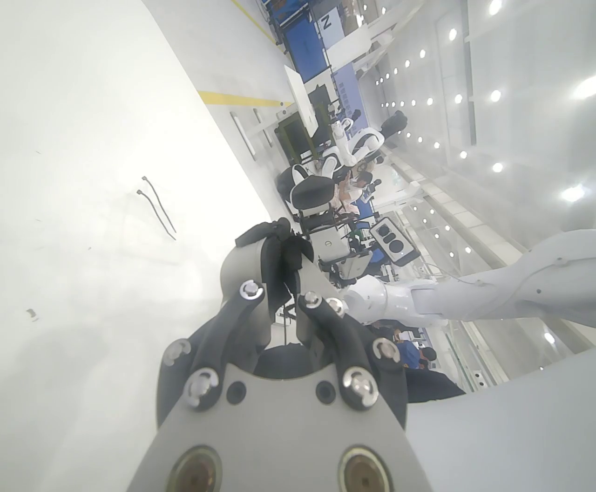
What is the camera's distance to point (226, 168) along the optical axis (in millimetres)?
533

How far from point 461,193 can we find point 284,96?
4.61m

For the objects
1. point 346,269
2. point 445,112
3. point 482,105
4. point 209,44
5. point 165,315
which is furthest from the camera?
point 445,112

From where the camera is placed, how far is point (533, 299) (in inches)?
12.47

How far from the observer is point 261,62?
3434 millimetres

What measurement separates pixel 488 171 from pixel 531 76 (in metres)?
1.55

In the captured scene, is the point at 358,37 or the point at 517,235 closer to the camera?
the point at 517,235

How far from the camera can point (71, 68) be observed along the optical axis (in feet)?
0.91

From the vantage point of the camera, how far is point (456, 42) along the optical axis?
4098mm

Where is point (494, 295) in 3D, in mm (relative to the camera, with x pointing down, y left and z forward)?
(84, -345, 345)

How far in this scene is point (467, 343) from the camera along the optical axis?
14.488ft

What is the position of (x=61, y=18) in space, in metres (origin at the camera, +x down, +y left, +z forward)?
(-0.307, 0.306, 0.282)

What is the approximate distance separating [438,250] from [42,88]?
643.6 centimetres

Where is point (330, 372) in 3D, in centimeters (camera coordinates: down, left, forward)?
(4.0, -1.4, 6.4)

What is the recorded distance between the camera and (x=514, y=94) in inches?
136.21

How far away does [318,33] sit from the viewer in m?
4.43

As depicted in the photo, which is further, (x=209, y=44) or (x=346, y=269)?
(x=209, y=44)

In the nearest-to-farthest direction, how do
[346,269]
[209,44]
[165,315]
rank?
[346,269] < [165,315] < [209,44]

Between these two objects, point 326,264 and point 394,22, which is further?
point 394,22

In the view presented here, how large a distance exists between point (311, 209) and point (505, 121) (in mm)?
5618

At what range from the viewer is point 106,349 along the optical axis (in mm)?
223

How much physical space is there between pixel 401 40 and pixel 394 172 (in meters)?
3.15

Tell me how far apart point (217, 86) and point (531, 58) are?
4.69 metres
